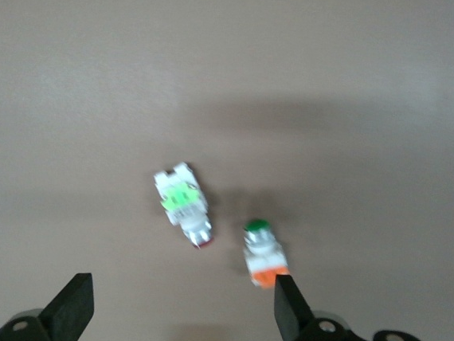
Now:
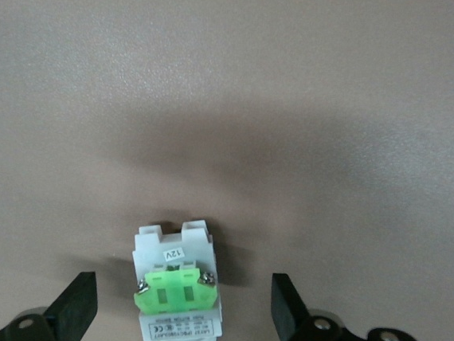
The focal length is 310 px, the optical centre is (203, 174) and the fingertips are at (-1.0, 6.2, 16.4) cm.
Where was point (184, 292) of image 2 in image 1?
[183, 195]
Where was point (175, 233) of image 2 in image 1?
[173, 172]
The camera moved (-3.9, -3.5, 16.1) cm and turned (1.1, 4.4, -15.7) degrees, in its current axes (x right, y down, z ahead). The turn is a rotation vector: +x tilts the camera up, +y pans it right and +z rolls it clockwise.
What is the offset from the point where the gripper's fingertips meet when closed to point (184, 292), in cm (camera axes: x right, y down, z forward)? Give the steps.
Match in image 1: (183, 195)
Lens distortion: small
Corrected for the turn = (183, 195) rotated by (-1.1, -4.4, 15.7) degrees = (153, 192)
Parallax in y = 192 − 292 = -100 px
Pixels from centre = 192 − 174 = 18 px
Depth = (focal length × move down − pixels from centre × move ahead) ÷ parallax = (310 × (-3.5) − 18 × 16.1) ÷ (-100) = (-1085 − 289.8) ÷ (-100) = -1374.8 ÷ (-100) = 13.7 cm
Right of the camera = (x − centre x) × depth ÷ focal length = (184 − 203) × 13.7 ÷ 310 = -0.8 cm
Down from the camera = (y − centre y) × depth ÷ focal length = (292 − 174) × 13.7 ÷ 310 = 5.2 cm
From the fingertips = (right, down, depth) − fingertips = (-0.8, 5.2, 13.7) − (-1.0, 6.2, 16.4) = (0.2, -1.0, -2.7) cm
Would the fingertips close on that exact spot? maybe
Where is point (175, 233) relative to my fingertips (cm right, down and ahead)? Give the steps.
Match in image 1: (173, 172)
Lens distortion: small
Corrected for the turn = (173, 172) rotated by (-1.1, -4.4, 15.7) degrees = (150, 167)
Parallax in y = 167 − 233 = -66 px
Pixels from centre = 167 − 174 = -7 px
Depth = (focal length × move down − pixels from centre × move ahead) ÷ parallax = (310 × (-3.5) − (-7) × 16.1) ÷ (-66) = (-1085 − (-112.7)) ÷ (-66) = -972.3 ÷ (-66) = 14.7 cm
Right of the camera = (x − centre x) × depth ÷ focal length = (175 − 203) × 14.7 ÷ 310 = -1.3 cm
Down from the camera = (y − centre y) × depth ÷ focal length = (233 − 174) × 14.7 ÷ 310 = 2.8 cm
From the fingertips = (right, down, depth) − fingertips = (-1.3, 2.8, 14.7) − (-1.0, 6.2, 16.4) = (-0.3, -3.4, -1.7) cm
Would the fingertips close on that exact spot? no
